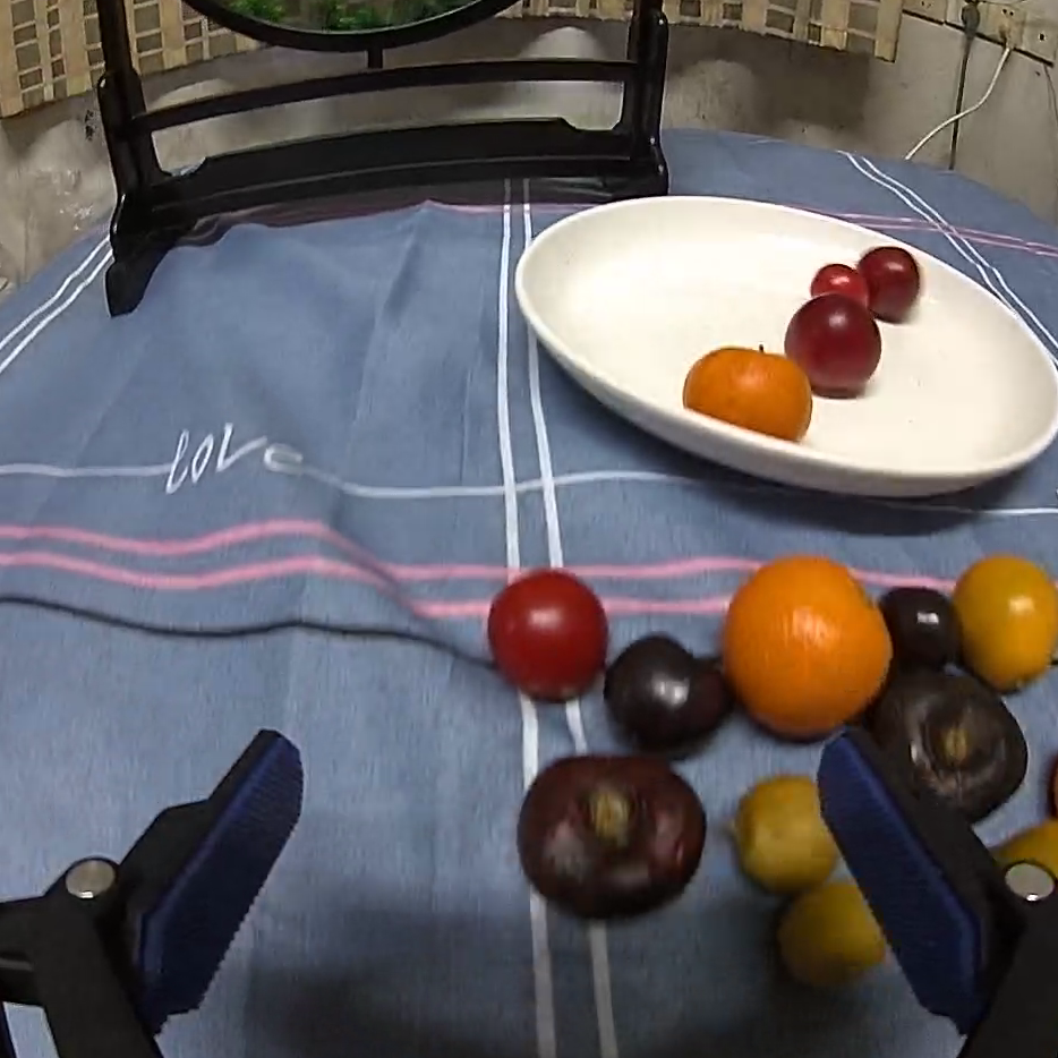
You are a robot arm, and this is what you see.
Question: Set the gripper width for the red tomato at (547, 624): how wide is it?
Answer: Just about 3 centimeters.

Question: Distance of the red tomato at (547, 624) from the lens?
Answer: I'd estimate 17 centimeters.

